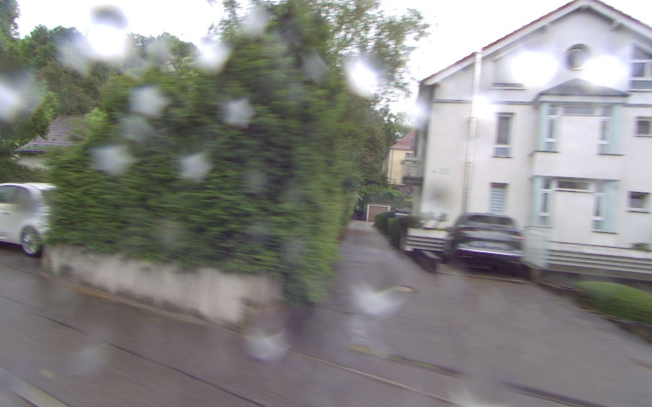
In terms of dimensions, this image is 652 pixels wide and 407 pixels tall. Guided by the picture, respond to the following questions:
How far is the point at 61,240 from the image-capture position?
278 inches

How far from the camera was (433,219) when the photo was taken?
16144mm

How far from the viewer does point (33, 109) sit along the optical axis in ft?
55.0

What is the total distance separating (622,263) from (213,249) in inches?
596

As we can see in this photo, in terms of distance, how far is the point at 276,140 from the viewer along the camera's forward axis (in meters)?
5.25

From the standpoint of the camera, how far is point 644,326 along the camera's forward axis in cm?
754

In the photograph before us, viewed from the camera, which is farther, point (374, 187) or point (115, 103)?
point (374, 187)

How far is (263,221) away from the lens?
210 inches

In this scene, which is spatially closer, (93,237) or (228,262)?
(228,262)

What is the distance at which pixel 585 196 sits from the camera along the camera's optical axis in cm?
1566

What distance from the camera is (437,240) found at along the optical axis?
15956 millimetres

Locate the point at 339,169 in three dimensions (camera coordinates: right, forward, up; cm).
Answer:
(28, 935, 71)

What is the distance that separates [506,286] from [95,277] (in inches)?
333

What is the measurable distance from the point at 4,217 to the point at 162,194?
553 cm

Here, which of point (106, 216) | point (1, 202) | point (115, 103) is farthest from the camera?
point (1, 202)

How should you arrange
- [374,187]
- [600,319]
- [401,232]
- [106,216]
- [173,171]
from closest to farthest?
[173,171] → [106,216] → [600,319] → [401,232] → [374,187]

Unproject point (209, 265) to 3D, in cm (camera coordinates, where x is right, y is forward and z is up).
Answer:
(-154, 546, -78)

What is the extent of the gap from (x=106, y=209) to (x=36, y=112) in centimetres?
1376

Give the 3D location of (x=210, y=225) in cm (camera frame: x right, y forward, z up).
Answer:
(-153, 554, -28)

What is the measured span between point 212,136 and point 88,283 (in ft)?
10.7

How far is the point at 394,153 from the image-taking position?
236 feet

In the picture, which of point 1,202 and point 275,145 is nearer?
point 275,145

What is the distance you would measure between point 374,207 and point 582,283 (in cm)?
4727
